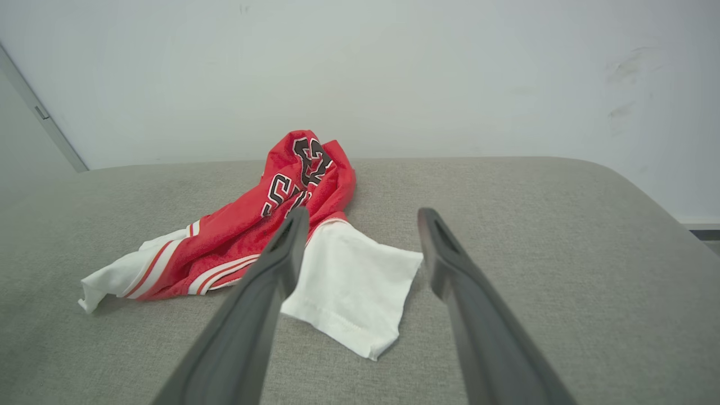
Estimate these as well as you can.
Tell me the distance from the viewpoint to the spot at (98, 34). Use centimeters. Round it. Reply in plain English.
From the viewpoint of this photo, the spot at (98, 34) is 57 cm away.
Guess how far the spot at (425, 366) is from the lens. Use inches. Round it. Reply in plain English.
The spot at (425, 366) appears at a camera distance of 8 in.
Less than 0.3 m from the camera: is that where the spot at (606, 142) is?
nope
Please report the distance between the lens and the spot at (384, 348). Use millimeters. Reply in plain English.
In this image, the depth of the spot at (384, 348) is roughly 211 mm.
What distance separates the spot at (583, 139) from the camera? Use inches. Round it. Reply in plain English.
The distance between the lens and the spot at (583, 139) is 23 in.
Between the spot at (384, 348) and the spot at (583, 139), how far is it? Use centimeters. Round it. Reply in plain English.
The distance separating the spot at (583, 139) and the spot at (384, 348) is roughly 65 cm.
